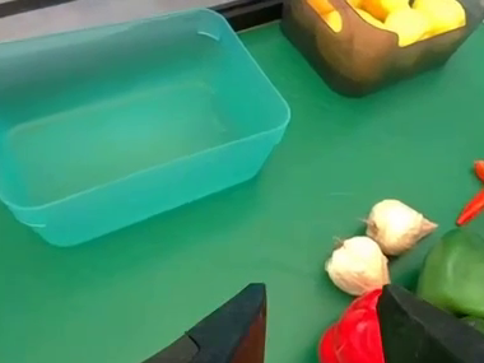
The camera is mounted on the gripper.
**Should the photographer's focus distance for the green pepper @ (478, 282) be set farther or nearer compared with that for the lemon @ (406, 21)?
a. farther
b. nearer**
b. nearer

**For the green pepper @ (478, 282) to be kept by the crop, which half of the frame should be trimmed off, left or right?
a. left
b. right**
a. left

